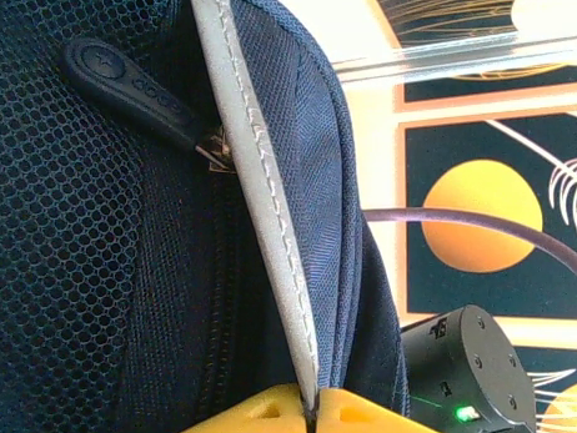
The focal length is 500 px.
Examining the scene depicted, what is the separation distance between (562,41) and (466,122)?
0.569 ft

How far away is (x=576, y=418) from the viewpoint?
68.9 centimetres

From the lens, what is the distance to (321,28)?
722 mm

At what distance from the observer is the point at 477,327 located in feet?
0.764

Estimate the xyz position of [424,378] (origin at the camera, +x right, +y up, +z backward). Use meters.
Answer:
(0.062, -0.075, -0.223)

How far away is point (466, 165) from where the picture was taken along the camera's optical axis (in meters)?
0.785

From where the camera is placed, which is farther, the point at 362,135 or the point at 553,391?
the point at 362,135

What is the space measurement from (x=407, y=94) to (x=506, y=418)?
69.5cm

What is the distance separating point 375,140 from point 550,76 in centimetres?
28.1

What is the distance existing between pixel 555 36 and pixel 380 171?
0.324 m

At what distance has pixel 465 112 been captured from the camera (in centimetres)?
79.1

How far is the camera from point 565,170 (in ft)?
2.379

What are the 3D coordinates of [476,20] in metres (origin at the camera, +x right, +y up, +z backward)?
(0.266, 0.277, -0.699)

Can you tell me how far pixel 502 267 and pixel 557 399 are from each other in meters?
0.207

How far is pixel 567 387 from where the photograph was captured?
27.46 inches

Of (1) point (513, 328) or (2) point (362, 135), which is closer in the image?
(1) point (513, 328)

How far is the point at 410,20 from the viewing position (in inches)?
27.69

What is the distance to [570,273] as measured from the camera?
0.713m

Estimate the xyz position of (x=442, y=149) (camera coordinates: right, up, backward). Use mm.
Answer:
(251, 109, -802)

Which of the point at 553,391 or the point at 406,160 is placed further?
the point at 406,160

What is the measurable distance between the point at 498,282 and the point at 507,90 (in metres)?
0.300
